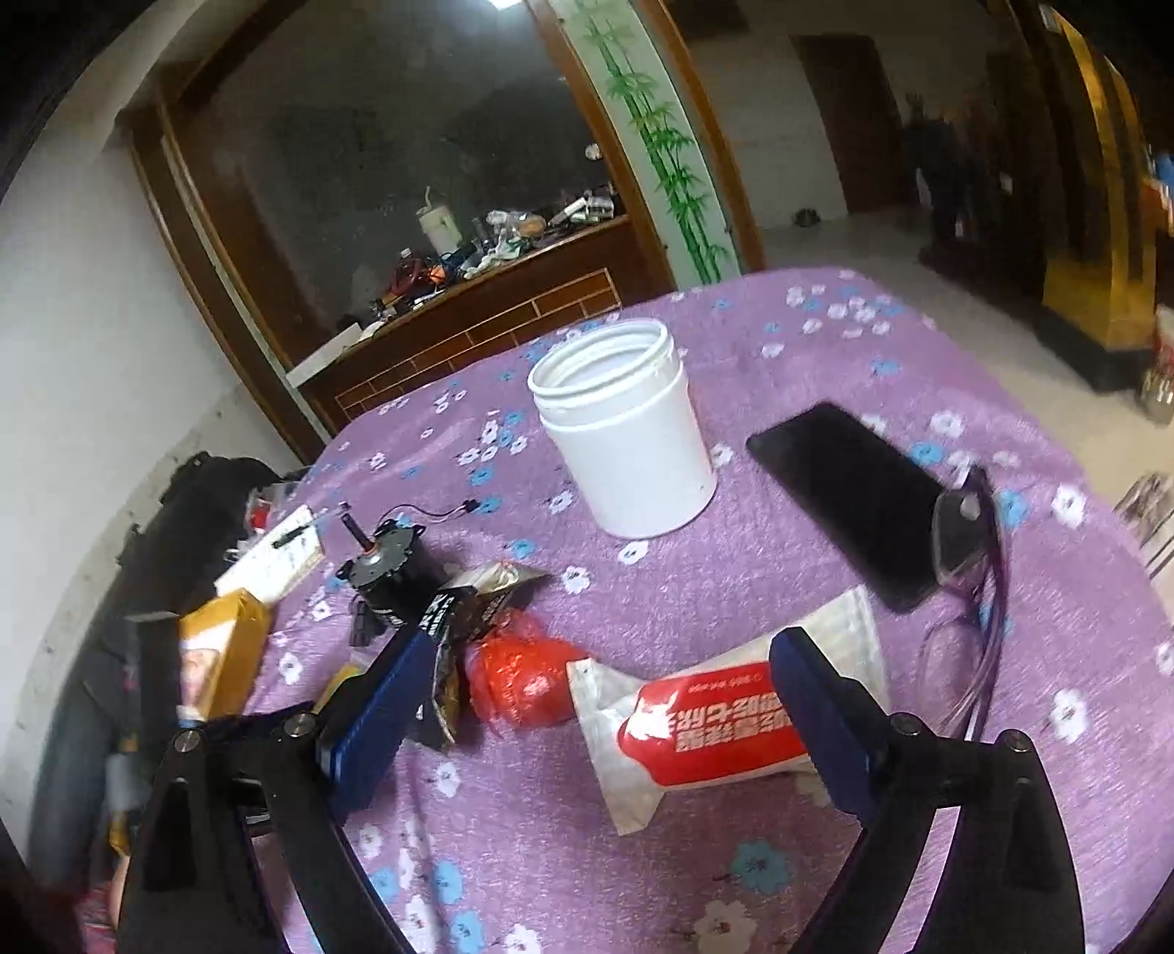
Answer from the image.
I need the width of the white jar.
~73 millimeters.
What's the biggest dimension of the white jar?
~128 millimeters.
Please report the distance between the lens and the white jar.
~217 millimeters.
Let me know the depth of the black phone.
~218 millimeters.
